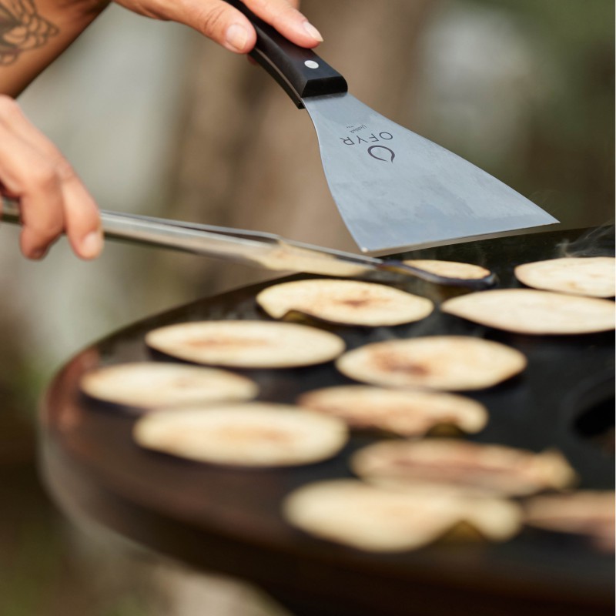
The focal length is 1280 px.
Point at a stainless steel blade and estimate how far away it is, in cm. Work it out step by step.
Location: (408, 183)
Edges: (302, 100), (554, 222)
Size in pixels = √((554 − 302)² + (222 − 100)²) = 280 px
Actual size ≈ 15.1 cm
Distance = focal length × actual size ÷ size in pixels = 1280 × 15.1 ÷ 280 = 69.0 cm
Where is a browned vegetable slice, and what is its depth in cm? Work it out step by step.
Location: (393, 514)
Edges: (282, 510), (518, 519)
Size in pixels = √((518 − 282)² + (519 − 510)²) = 236 px
Actual size ≈ 8.6 cm
Distance = focal length × actual size ÷ size in pixels = 1280 × 8.6 ÷ 236 = 46.6 cm
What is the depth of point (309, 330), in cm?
61.3
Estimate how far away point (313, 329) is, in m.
0.61
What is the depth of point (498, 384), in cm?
55.3
